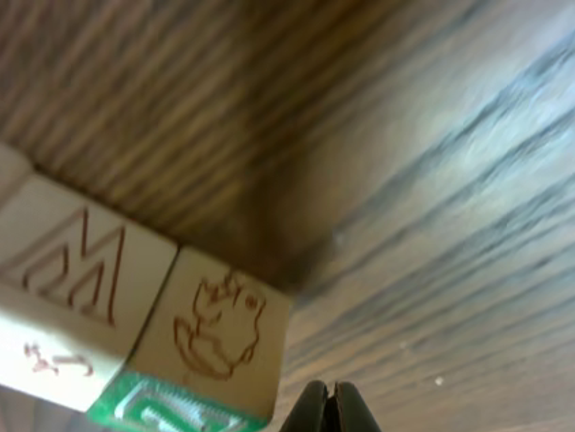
How far should the hand move laterally to line up with the small wooden block at (40, 301)? Roughly is fine. Use a full sentence. -> Centering the tool tip on the small wooden block at (40, 301) calls for a sideways translation of 2 inches to the left.
Lateral offset direction of the green block at (146, 408) relative to the TCP: left or right? Use a full sentence. -> Relative to the end effector, the green block at (146, 408) falls on the left.
